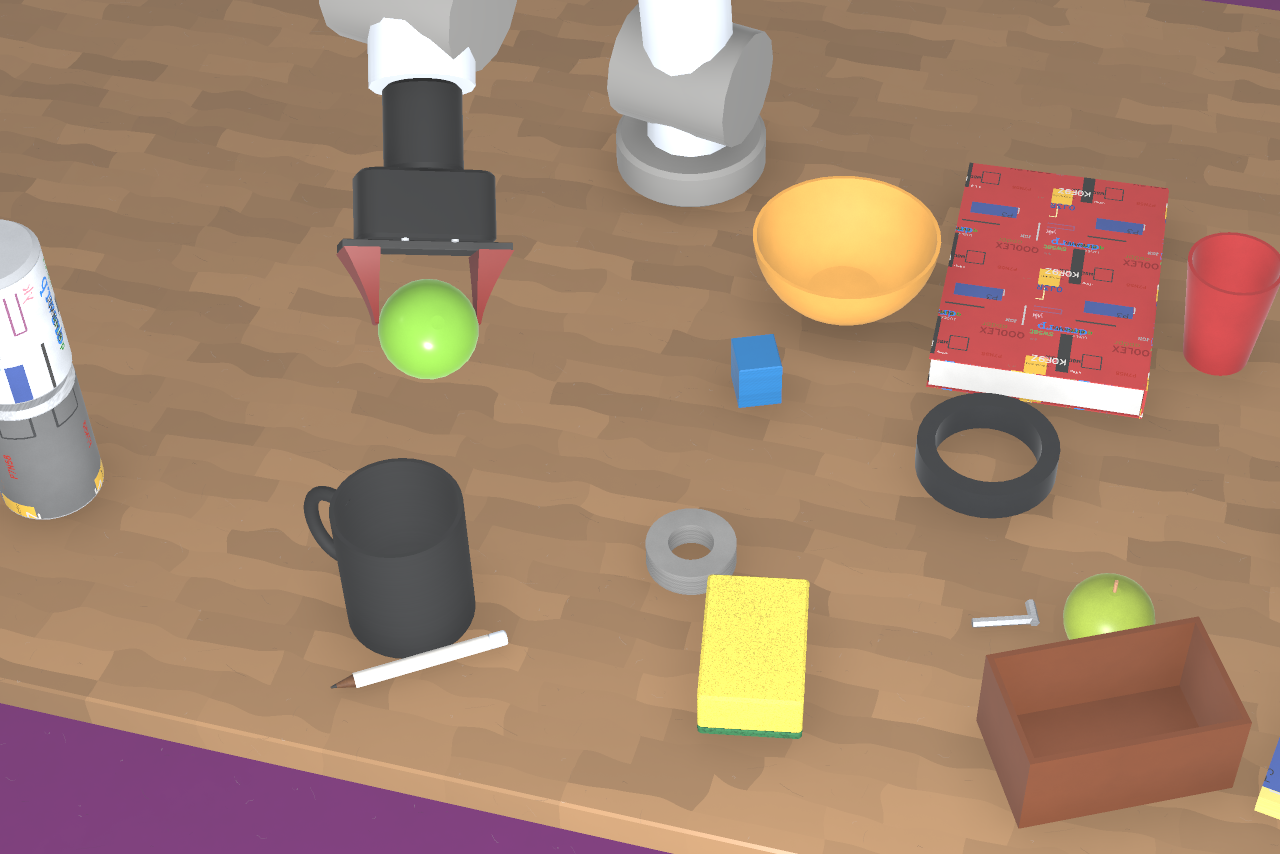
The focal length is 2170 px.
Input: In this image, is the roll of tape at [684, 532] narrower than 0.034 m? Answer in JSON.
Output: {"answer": false}
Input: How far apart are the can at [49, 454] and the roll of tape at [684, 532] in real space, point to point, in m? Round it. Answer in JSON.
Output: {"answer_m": 0.4}
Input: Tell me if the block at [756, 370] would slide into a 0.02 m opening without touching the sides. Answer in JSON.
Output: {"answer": false}
